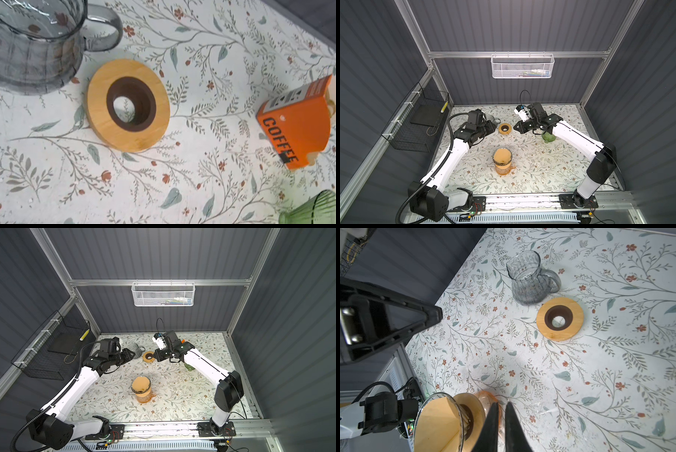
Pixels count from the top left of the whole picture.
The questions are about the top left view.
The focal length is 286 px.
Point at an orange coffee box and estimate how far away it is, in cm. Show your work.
Location: (296, 121)
Endpoints: (291, 90), (319, 152)
Size in the image = sqrt((319 - 291)^2 + (152 - 90)^2) = 68 px
Real size ≈ 9.9 cm
Depth = focal length * real size / size in the image = 286 * 9.9 / 68 = 41.6 cm
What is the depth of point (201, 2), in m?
0.448
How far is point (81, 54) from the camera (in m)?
0.289
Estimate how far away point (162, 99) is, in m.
0.345
